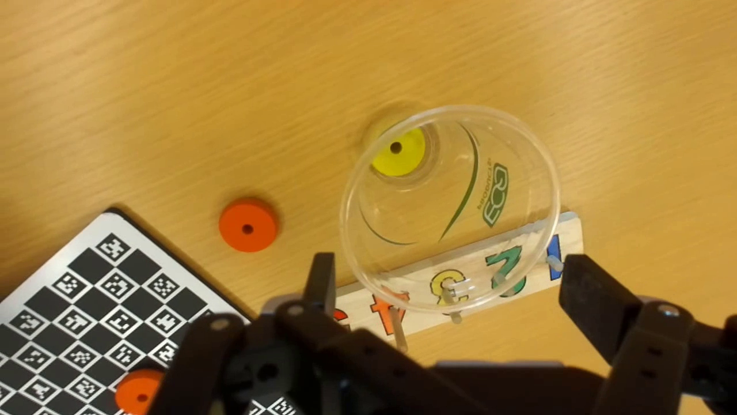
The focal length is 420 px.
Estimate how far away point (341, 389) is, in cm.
9.3
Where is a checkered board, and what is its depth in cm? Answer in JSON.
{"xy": [98, 316], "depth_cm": 28.7}
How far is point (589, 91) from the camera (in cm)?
27.3
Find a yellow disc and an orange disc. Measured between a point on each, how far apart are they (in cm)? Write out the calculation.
Yellow disc: pixel (398, 160), depth ≈ 26.5 cm
Orange disc: pixel (249, 226), depth ≈ 27.9 cm
Gap in the image plane ≈ 10.6 cm
Depth gap = 27.9 - 26.5 = 1.4 cm
Total distance = √(gap in the image plane² + depth gap²) = √(10.6² + 1.4²) = 10.7 cm
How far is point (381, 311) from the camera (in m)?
0.32
